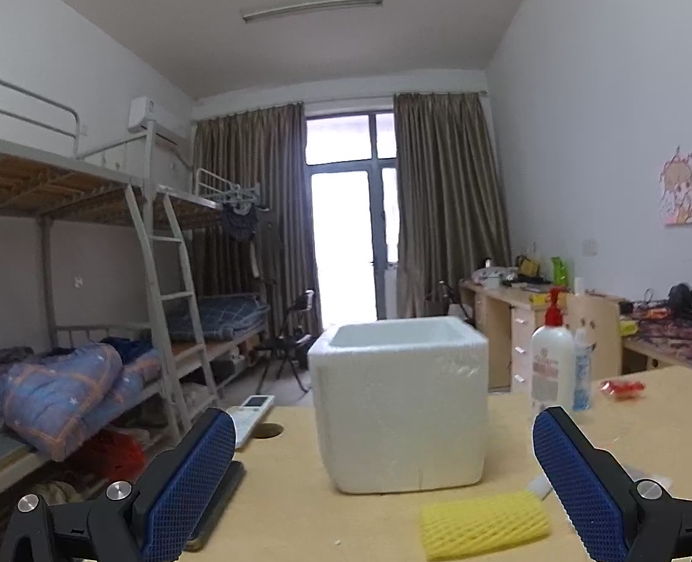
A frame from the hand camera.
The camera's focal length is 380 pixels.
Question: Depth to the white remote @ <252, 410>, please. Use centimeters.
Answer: Approx. 55.5 centimeters.

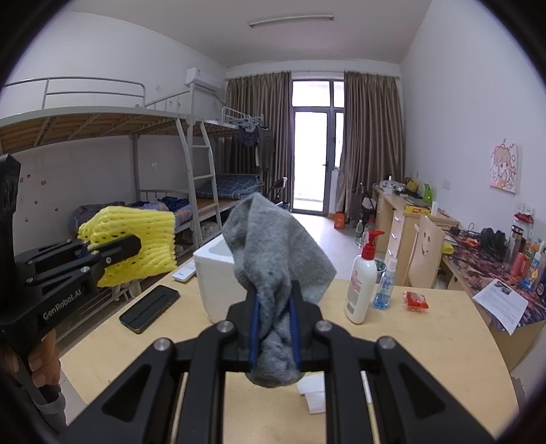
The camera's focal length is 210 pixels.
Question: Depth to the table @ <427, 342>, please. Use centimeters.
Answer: Approx. 30.1 centimeters.

